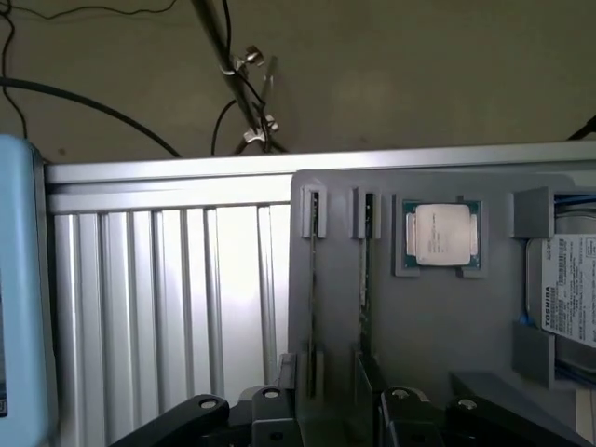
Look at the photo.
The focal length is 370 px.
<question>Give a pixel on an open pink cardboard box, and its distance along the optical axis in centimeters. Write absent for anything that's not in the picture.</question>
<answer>absent</answer>
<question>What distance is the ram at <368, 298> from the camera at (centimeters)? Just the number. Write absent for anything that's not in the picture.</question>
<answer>25.2</answer>
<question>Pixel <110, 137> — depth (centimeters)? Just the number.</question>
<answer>112.8</answer>
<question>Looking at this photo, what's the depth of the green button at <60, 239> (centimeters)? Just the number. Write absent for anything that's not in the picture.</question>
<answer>absent</answer>
